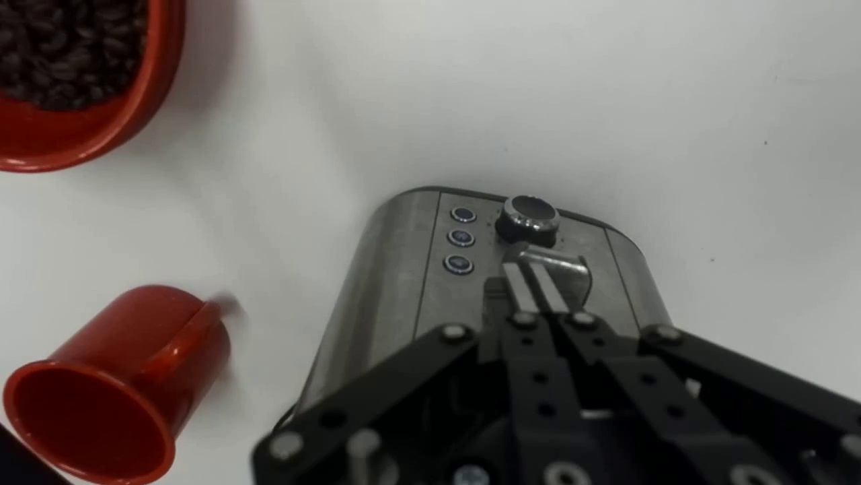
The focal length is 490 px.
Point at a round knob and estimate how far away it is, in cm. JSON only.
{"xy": [527, 223], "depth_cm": 20.2}
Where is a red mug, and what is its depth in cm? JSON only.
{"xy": [99, 403], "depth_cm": 29.5}
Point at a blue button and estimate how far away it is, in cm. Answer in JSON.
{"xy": [461, 238], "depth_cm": 20.4}
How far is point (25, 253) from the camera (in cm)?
30.6
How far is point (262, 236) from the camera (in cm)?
28.0
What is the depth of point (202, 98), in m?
0.245
